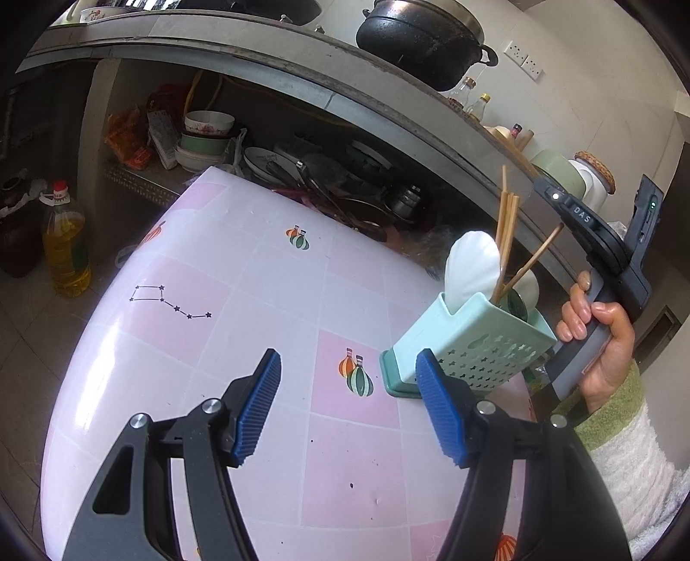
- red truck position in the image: Not visible.
- range the spot at 352,412 to the mint-green utensil caddy at 475,345: 0.13 metres.
- the spot at 303,437 z distance from camera: 0.18 metres.
- white spoon in view: 1.
- pink table in frame: 1.
